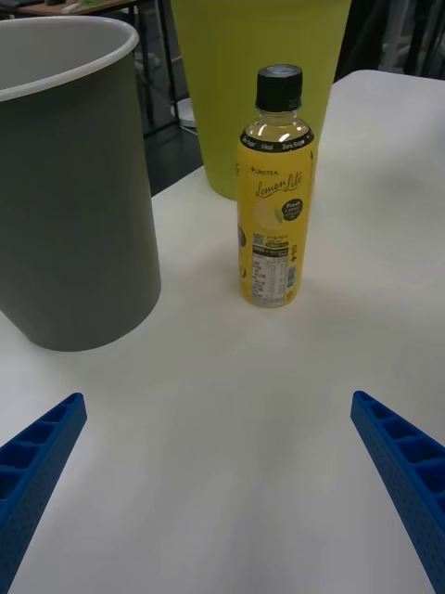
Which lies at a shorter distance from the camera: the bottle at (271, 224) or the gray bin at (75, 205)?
The gray bin
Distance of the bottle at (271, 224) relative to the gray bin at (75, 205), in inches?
5.7 inches
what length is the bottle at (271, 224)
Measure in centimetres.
20.6 centimetres
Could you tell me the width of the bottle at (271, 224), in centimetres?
5.9 centimetres
